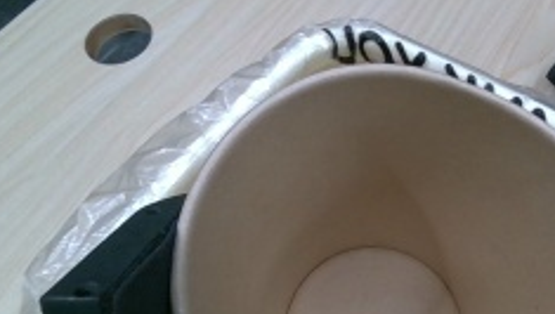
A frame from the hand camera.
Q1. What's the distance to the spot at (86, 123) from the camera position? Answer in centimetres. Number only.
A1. 37.6

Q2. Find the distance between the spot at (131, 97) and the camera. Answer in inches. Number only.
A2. 15.1

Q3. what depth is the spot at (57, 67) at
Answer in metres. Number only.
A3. 0.407

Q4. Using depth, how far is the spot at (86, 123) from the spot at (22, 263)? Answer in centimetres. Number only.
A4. 10.1

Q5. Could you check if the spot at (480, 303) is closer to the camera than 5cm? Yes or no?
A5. no

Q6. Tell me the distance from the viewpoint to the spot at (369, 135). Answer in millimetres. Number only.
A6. 99

